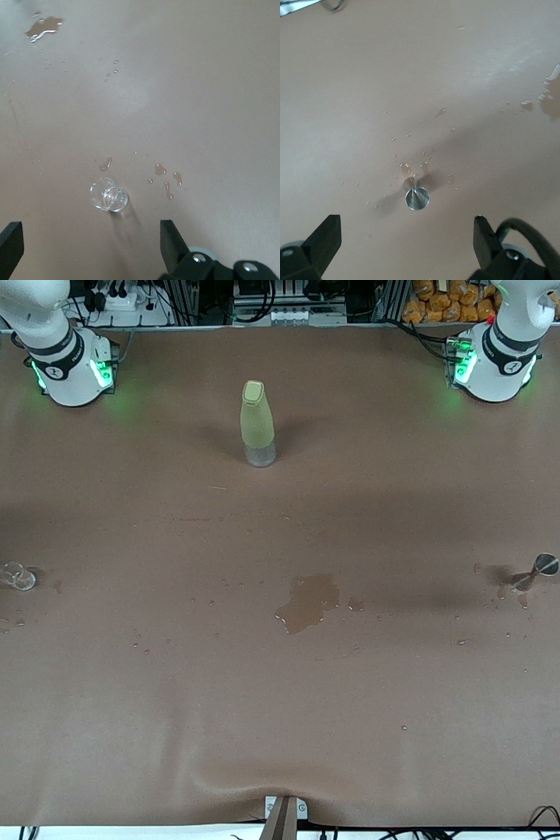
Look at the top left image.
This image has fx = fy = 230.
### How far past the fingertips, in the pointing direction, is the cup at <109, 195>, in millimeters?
About 262 millimeters.

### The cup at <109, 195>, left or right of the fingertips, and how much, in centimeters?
About 1.6 centimeters to the right.

